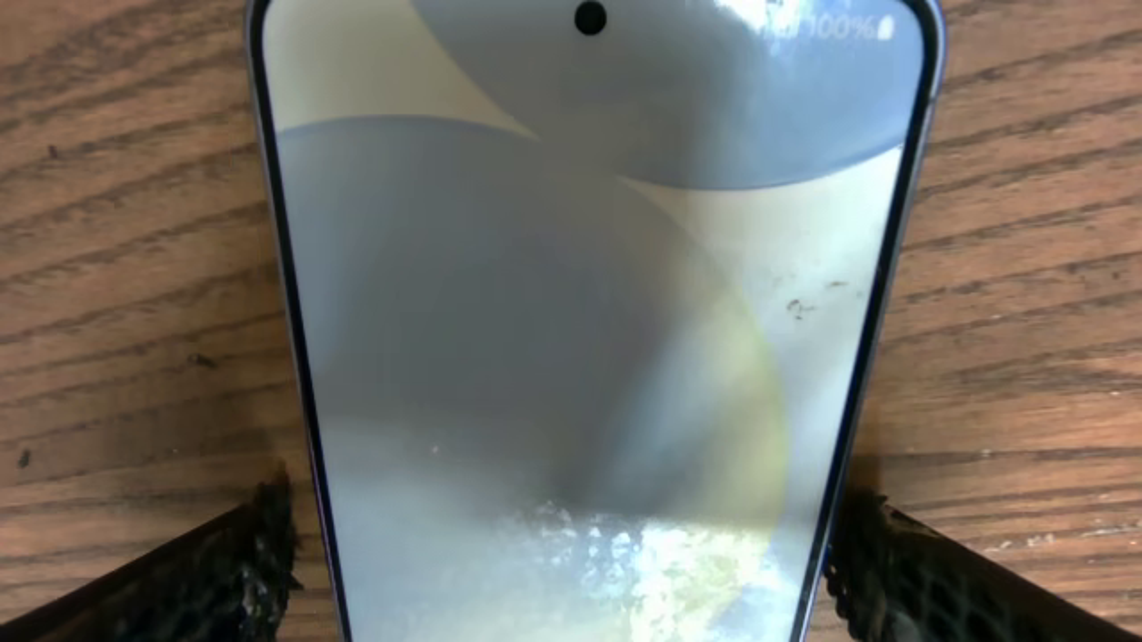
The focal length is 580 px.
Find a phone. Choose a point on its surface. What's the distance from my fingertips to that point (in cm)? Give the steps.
Where the fingertips would meet: pixel (567, 527), depth ~ 9.5 cm
Phone: pixel (593, 181), depth ~ 7.0 cm
Forward = object depth - fingertip depth = 7.0 - 9.5 = -2.5 cm
Right of the fingertips ~ 0.3 cm
Down from the fingertips ~ -5.1 cm
Straight-line distance = sqrt(forward**2 + right**2 + down**2) = sqrt((-2.5)**2 + 0.3**2 + (-5.1)**2) = 5.7 cm
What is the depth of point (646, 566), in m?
0.091
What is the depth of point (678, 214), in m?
0.072
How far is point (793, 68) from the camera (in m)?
0.065
